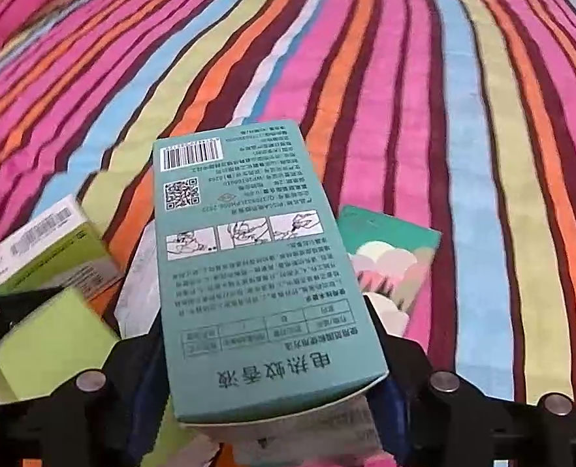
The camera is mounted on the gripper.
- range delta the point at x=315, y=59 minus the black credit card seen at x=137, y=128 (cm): not found
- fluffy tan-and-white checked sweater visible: no
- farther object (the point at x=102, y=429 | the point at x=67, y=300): point at x=67, y=300
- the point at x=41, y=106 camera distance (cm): 31.6
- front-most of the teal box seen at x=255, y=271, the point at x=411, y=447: point at x=411, y=447
